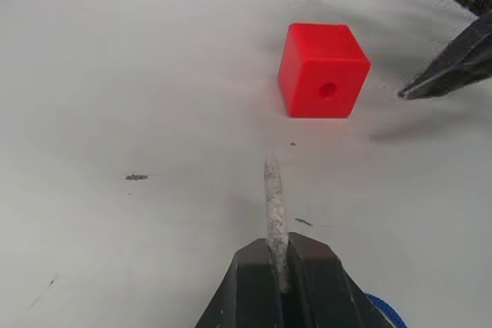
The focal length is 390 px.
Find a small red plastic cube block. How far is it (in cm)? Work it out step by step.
Pixel: (325, 66)
Endpoints: (324, 25), (324, 117)
Apparent span = 117 − 25 = 92 px
Actual span ≈ 4.1 cm
Depth = focal length × actual span ÷ apparent span = 390 × 4.1 ÷ 92 = 17.4 cm
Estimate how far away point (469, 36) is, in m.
0.138
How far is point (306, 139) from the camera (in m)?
0.170
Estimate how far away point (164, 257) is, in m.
0.127
